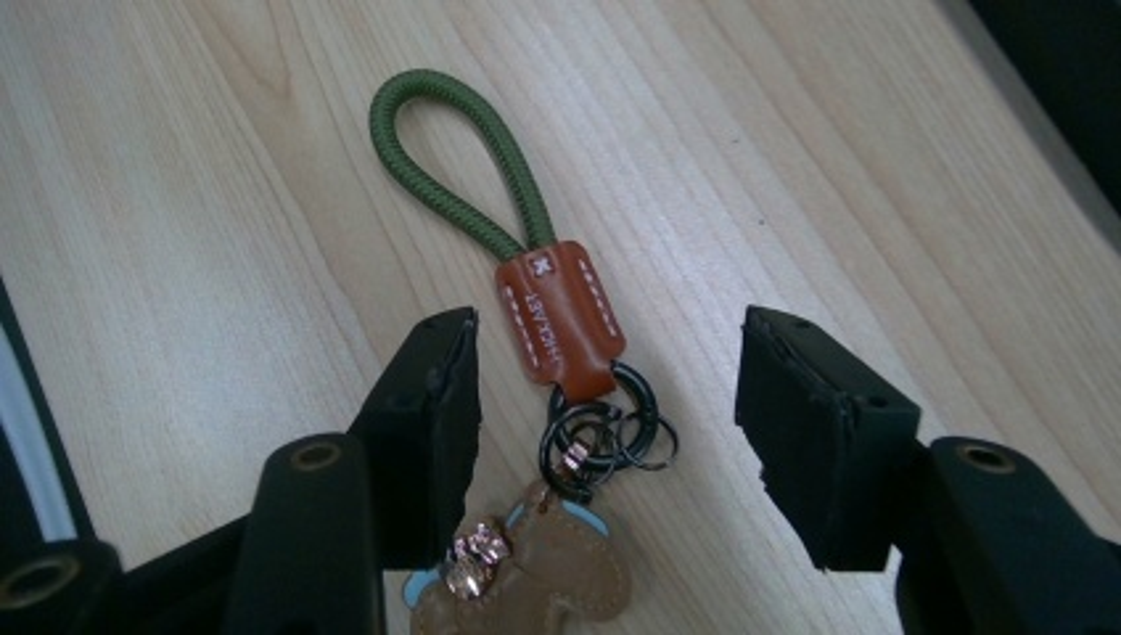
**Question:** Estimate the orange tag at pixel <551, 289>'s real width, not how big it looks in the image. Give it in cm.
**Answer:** 2.4

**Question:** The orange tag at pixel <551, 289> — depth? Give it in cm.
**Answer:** 14.3

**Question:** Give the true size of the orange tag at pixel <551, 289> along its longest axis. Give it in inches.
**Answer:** 1.5

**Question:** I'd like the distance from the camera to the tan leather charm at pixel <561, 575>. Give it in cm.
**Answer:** 13.8

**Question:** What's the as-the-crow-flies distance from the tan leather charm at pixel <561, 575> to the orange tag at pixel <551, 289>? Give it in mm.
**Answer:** 69

